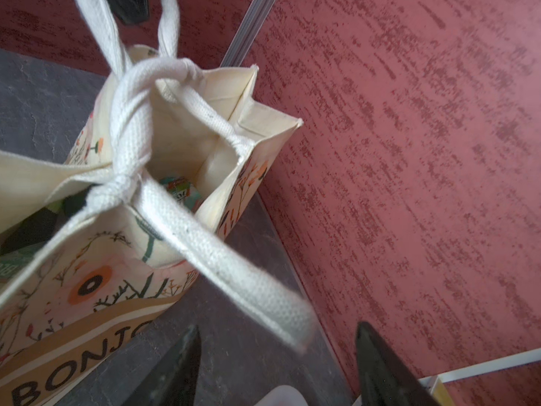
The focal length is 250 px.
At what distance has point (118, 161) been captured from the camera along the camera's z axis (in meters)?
0.118

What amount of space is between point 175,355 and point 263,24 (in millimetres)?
730

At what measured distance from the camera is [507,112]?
0.323 meters

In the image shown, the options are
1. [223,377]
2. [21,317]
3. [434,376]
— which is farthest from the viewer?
[434,376]

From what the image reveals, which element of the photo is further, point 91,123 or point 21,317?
point 91,123

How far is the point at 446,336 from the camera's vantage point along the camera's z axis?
1.290 ft

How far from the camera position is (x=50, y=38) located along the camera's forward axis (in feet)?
1.638

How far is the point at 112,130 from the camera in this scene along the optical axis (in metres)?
0.124

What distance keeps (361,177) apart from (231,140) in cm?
34.1

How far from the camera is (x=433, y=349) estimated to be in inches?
16.07

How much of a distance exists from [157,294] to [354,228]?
38.2 cm

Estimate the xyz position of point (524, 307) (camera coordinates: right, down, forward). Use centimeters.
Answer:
(33.8, 12.9, 32.7)

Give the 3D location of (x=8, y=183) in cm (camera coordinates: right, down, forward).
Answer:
(-10.7, -0.8, 10.3)

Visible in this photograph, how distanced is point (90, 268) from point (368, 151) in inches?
17.41

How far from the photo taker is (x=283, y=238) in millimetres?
626

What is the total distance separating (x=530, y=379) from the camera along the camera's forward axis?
0.329 meters

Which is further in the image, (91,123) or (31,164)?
(91,123)
